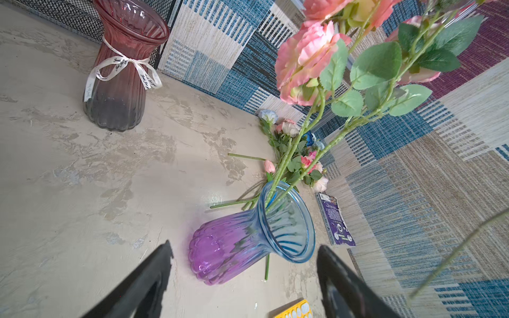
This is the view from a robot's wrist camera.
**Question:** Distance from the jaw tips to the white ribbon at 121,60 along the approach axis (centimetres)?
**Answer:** 24.4 centimetres

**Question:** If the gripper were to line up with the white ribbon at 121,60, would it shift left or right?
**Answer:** left

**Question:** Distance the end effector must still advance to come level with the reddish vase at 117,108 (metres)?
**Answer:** 0.279 metres

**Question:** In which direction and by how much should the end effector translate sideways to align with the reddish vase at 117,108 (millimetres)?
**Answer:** 236 millimetres left

